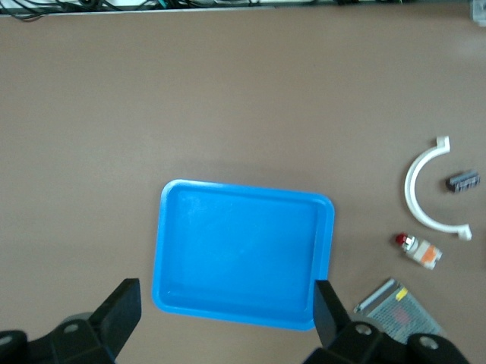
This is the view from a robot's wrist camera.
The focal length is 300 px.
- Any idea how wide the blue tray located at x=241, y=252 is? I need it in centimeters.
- approximately 33.2 centimeters
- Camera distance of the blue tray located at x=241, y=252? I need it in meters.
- approximately 0.591 meters
